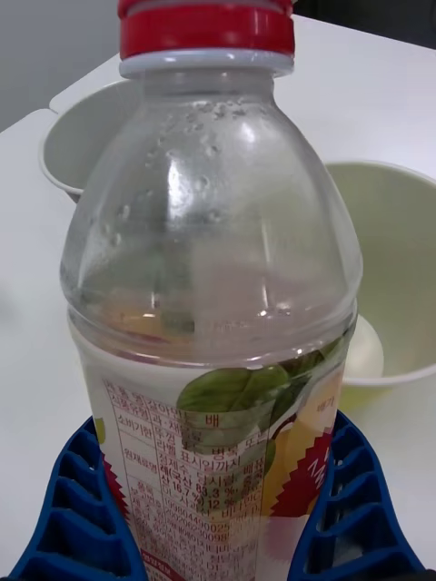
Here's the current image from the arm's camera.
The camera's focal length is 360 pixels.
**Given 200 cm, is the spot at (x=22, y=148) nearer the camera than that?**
Yes

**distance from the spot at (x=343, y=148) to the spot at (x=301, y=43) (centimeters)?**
43.5 cm

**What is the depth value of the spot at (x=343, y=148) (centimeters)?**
63.5 cm

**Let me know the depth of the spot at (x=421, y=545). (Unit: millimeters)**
350 mm

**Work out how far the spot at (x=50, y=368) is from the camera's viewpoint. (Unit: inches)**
20.0 in

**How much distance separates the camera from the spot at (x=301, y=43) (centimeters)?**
87.5 cm

